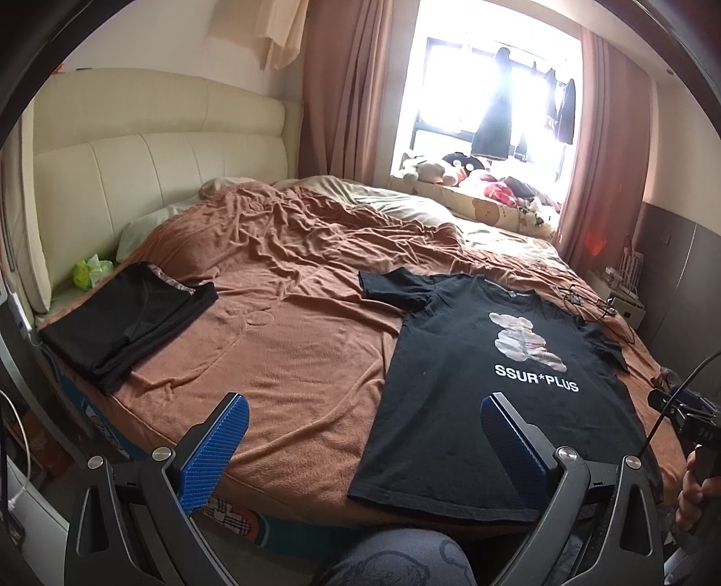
Prompt: Which sits further from the lens, the bed at 293,343 or the cream headboard at 149,180?
Response: the cream headboard

Prompt: the camera and pixel 235,171 less than 67 cm apart? Write 1 for yes and 0 for no.
Response: 0

Prompt: What distance is pixel 166,195 from the camera at? Use cm.
Response: 69.8 cm

